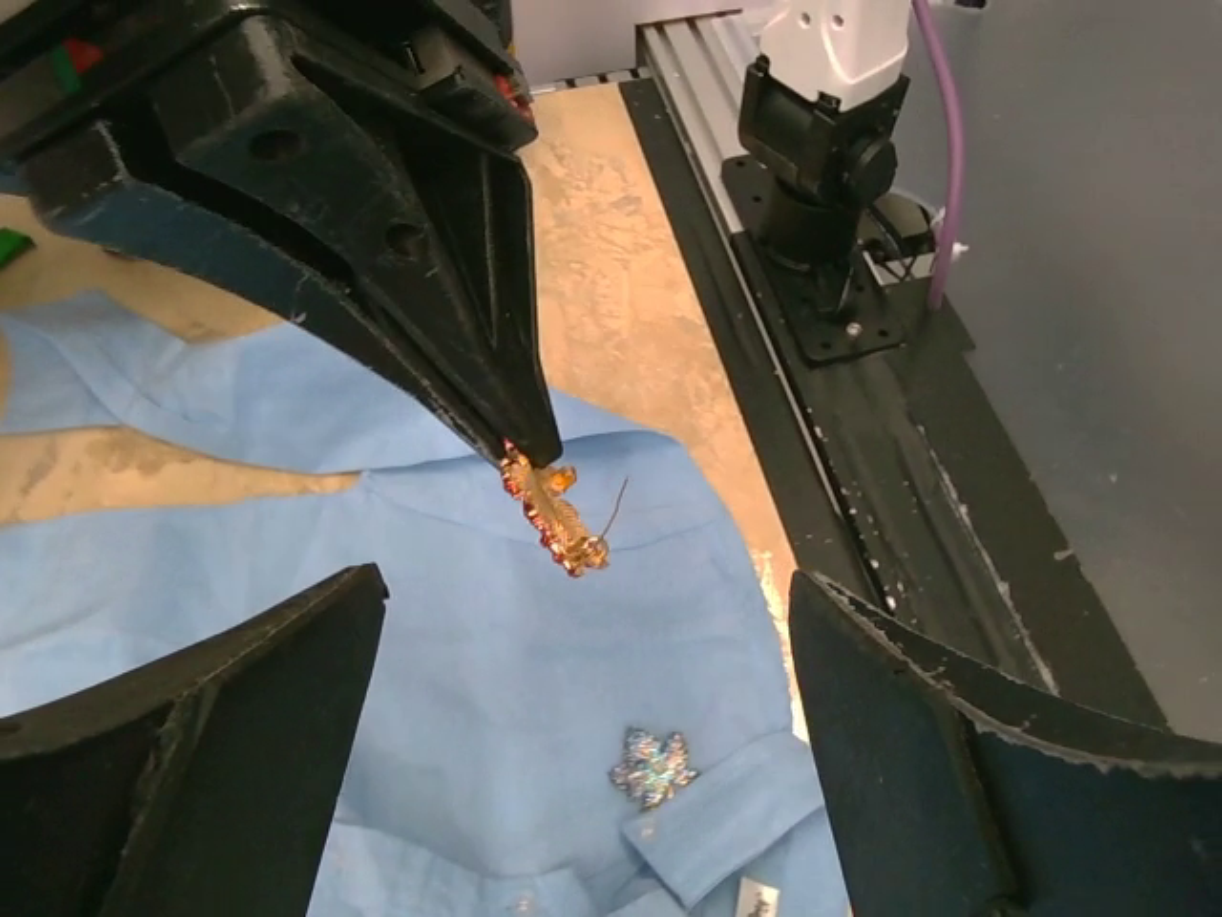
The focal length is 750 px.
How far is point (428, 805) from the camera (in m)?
0.360
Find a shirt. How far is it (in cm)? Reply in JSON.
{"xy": [482, 807], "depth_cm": 35.9}
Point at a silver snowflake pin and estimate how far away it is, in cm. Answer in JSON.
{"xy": [652, 768], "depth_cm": 36.7}
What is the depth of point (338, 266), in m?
0.153
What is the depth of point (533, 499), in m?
0.186
